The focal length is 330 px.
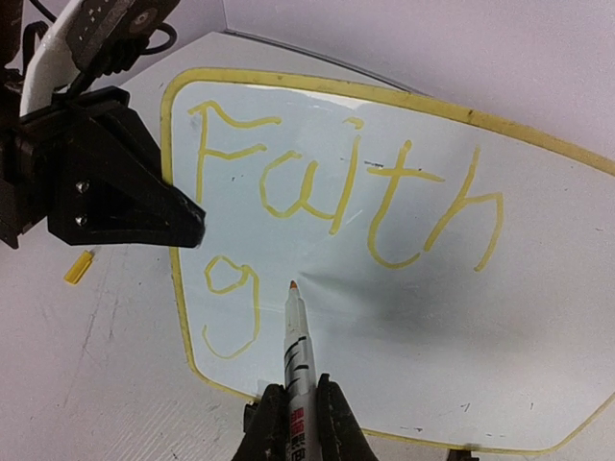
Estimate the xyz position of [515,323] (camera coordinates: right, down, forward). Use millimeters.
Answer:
(109, 47, 140)

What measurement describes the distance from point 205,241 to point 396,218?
96mm

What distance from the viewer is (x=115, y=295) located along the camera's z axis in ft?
0.950

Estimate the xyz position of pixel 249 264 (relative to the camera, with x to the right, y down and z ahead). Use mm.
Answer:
(-26, 17, 166)

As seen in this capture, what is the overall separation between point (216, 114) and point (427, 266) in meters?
0.113

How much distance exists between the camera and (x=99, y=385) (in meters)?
0.240

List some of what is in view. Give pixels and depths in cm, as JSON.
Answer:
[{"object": "marker", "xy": [295, 351], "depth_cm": 10.6}]

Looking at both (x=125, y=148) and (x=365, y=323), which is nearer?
(x=125, y=148)

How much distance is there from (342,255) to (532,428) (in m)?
0.201

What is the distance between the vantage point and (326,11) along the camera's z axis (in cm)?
48.4

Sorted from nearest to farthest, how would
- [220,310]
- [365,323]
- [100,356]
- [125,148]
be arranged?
[125,148] < [365,323] < [220,310] < [100,356]

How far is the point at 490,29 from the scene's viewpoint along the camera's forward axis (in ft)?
1.107

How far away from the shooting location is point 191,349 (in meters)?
0.216

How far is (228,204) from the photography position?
0.501ft

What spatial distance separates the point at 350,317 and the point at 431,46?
1.456 feet

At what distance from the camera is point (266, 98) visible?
4.89 inches

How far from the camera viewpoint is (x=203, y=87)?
12.8cm

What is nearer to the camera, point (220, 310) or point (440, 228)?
point (440, 228)
